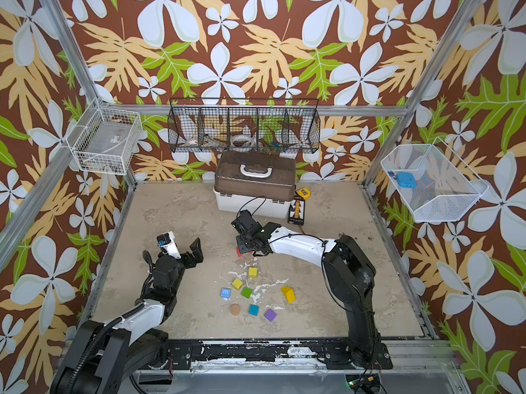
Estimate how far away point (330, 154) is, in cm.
114.0
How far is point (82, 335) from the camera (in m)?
0.443
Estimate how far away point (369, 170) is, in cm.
121.0
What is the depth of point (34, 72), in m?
0.663
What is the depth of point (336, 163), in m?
1.179
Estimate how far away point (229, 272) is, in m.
0.932
